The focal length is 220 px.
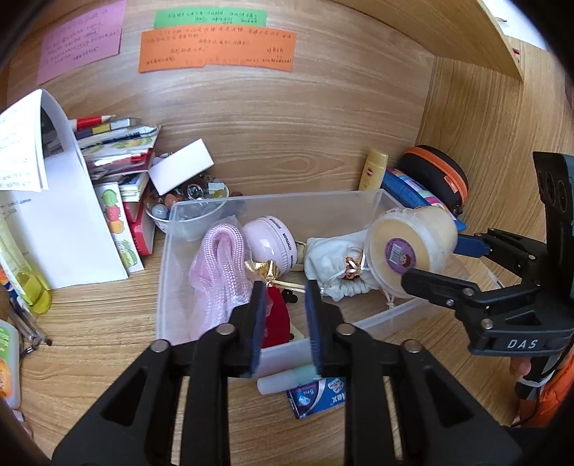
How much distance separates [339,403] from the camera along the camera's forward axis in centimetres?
12.8

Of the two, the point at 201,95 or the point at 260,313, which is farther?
the point at 201,95

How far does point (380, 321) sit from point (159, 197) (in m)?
0.24

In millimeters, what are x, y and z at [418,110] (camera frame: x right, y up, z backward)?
(284, 260, -359)

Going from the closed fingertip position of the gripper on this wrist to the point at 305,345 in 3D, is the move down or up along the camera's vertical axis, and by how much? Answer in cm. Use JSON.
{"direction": "down", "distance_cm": 2.8}

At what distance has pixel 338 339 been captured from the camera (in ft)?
0.24

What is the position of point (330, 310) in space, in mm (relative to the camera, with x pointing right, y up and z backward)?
(19, -35, -91)

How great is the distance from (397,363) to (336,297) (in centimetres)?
14.0

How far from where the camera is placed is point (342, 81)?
28.3 cm

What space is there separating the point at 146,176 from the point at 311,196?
18.4cm

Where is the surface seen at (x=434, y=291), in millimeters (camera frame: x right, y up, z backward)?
(87, -35, -105)

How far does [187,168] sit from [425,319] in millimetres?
317

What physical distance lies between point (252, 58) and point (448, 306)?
1.078ft

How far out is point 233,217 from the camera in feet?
0.71

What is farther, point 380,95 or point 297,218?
point 380,95

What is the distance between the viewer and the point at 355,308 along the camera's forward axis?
212 millimetres

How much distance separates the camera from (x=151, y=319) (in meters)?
0.17

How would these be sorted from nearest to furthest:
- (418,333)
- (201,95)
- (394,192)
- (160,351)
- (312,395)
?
(160,351), (312,395), (418,333), (201,95), (394,192)

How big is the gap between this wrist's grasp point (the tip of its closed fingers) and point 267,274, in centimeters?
4.9

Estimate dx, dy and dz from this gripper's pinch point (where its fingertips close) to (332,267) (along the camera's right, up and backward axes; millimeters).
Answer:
(41, 3, -61)

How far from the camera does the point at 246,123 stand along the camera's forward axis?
0.28 m

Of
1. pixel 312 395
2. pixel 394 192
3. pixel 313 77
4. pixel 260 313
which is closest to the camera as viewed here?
pixel 260 313

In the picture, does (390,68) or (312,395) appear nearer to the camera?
(312,395)

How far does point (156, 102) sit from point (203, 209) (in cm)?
16.5

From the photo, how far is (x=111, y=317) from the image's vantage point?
157 millimetres

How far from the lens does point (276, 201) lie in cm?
23.0

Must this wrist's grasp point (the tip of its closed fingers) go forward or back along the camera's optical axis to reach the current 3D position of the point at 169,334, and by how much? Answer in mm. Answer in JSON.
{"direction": "back", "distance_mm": 28}
